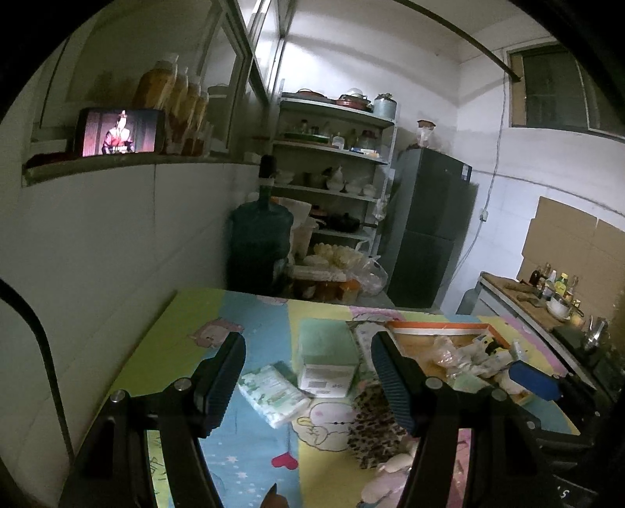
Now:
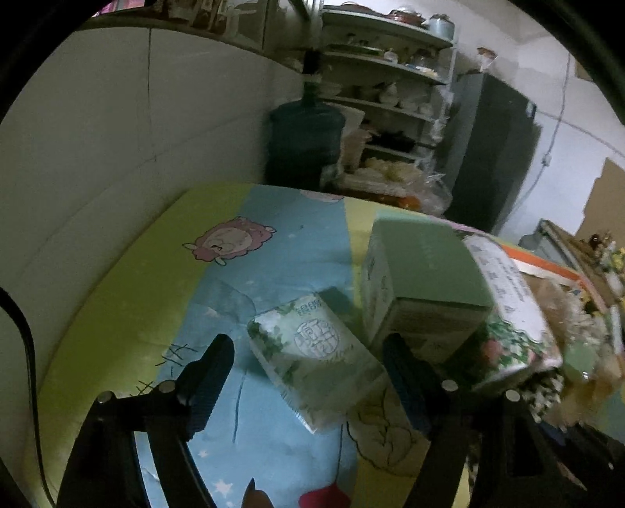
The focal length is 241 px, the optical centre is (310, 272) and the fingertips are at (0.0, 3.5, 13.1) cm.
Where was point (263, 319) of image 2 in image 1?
[246, 377]
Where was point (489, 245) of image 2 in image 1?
[373, 328]
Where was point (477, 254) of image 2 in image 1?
[362, 335]
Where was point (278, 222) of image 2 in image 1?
[245, 321]
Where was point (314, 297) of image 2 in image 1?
[270, 366]
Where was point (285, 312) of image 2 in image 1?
[256, 373]
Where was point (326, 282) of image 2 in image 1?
[276, 358]
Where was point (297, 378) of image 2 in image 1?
[264, 401]
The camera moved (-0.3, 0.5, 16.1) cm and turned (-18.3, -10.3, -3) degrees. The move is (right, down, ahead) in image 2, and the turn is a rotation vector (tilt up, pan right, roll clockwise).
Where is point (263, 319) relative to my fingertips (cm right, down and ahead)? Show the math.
Match in image 1: (246, 377)
Lens distortion: too large to triangulate
Depth ≈ 13.6 cm
Right of the camera = (x - centre x) * depth / focal length = (263 - 310) * 13.6 / 241 = -2.7 cm
Down from the camera = (y - centre y) * depth / focal length = (319 - 272) * 13.6 / 241 = 2.7 cm
From the fingertips = (right, down, depth) - fingertips = (-2.7, 2.7, 13.6) - (0.0, 3.5, 13.1) = (-2.7, -0.8, 0.5) cm
If I closed now, would that point be between the fingertips? maybe
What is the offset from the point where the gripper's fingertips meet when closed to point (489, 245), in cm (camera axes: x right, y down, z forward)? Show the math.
Match in image 1: (373, 328)
Lens distortion: too large to triangulate
Depth ≈ 16.6 cm
Right of the camera ≈ 15.6 cm
Down from the camera ≈ -2.3 cm
From the fingertips = (right, down, depth) - fingertips = (15.6, -2.3, 16.6) - (0.0, 3.5, 13.1) = (15.6, -5.8, 3.5) cm
If I closed now, would that point be between the fingertips? no
